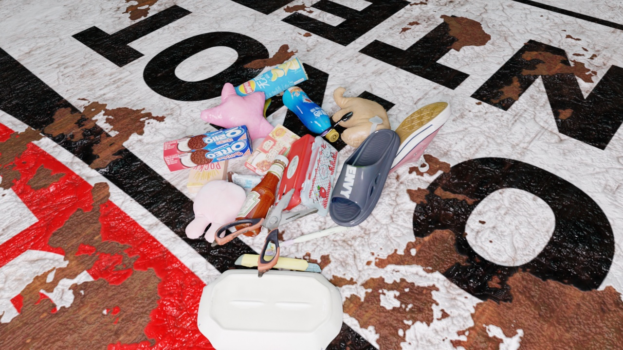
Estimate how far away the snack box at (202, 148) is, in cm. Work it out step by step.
Opposite edges: (163, 157), (250, 139)
True size across the line of sight ~ 21.5 cm
Apparent size = sqrt((250 - 163)**2 + (157 - 139)**2) = 89 px
Focal length ~ 450 px
Depth = focal length * true size / apparent size = 450 * 21.5 / 89 = 108.7 cm
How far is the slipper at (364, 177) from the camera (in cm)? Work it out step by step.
Opposite edges: (383, 128), (345, 226)
True size across the line of sight ~ 23.3 cm
Apparent size = sqrt((383 - 345)**2 + (226 - 128)**2) = 105 px
Depth = focal length * true size / apparent size = 450 * 23.3 / 105 = 99.9 cm
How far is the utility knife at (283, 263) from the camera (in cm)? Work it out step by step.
Opposite edges: (236, 259), (320, 266)
True size across the line of sight ~ 16.9 cm
Apparent size = sqrt((320 - 236)**2 + (266 - 259)**2) = 84 px
Depth = focal length * true size / apparent size = 450 * 16.9 / 84 = 90.5 cm
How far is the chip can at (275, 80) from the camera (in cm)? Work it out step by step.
Opposite edges: (238, 95), (301, 63)
True size across the line of sight ~ 19.9 cm
Apparent size = sqrt((301 - 238)**2 + (95 - 63)**2) = 71 px
Depth = focal length * true size / apparent size = 450 * 19.9 / 71 = 126.1 cm
